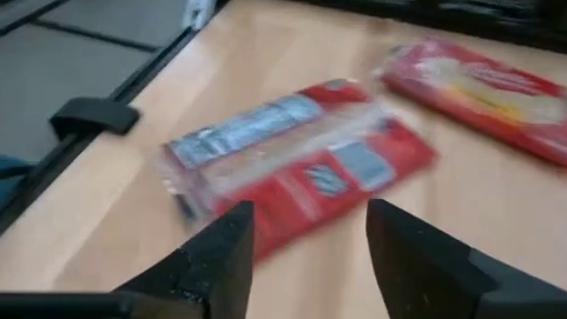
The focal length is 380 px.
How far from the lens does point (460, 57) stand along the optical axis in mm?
346

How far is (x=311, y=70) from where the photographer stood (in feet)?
1.115

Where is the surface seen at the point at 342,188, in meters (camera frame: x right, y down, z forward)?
(0.035, 0.017, 0.228)

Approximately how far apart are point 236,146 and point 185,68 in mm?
123

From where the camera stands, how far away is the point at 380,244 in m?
0.095

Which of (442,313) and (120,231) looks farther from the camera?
(120,231)

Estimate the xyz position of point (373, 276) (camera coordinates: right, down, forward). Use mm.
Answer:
(47, 61, 203)

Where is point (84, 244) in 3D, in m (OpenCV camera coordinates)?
(-0.107, 0.046, 0.202)

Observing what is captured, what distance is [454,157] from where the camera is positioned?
27.2 centimetres

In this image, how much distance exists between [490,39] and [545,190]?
21.7 centimetres

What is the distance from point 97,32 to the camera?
83.11 inches

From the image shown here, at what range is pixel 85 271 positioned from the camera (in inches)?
7.52

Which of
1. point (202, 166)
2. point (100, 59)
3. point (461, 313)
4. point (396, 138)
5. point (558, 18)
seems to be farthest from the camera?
point (100, 59)

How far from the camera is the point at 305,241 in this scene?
214 millimetres

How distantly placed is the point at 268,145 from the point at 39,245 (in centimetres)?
14.0

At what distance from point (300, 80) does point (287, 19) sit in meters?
0.116

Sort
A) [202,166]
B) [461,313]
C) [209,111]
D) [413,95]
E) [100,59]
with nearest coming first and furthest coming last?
[461,313], [202,166], [209,111], [413,95], [100,59]

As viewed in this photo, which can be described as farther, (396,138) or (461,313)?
(396,138)

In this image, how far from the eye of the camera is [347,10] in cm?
43.1

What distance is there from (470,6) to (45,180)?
1.414 ft

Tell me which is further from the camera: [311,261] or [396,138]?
[396,138]

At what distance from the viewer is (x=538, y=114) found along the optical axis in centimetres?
29.5

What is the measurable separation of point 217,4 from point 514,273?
0.423 meters
